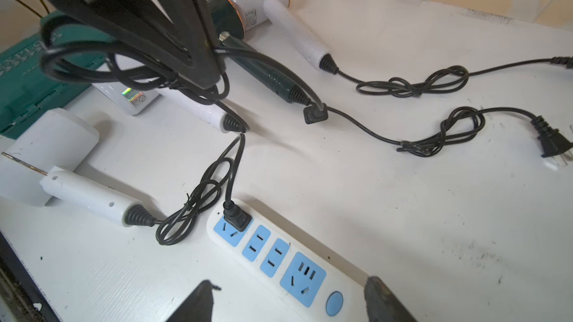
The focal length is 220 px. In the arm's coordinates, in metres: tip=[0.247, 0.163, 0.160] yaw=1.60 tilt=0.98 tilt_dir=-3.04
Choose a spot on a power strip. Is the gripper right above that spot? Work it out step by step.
Power strip: pixel (268, 258)
Going straight down, the gripper lands at: (298, 299)
Error right in the picture ≈ -0.029 m
Error up in the picture ≈ 0.033 m
Picture right, in the arm's axes = (cos(yaw), sin(yaw)) = (cos(1.60), sin(1.60)) = (-0.029, 1.000)
Picture up, in the arm's axes = (-sin(yaw), cos(yaw)) = (-1.000, -0.029)
Move = error right * picture right + error up * picture up = -0.029 * (-0.029, 1.000) + 0.033 * (-1.000, -0.029) = (-0.032, -0.030) m
New position = tip + move = (0.247, 0.163) + (-0.032, -0.030) = (0.215, 0.133) m
Distance to move = sqrt((-0.032)^2 + (-0.030)^2) = 0.044 m
Lined up (within 0.02 m)? 0.044 >= 0.02, so no
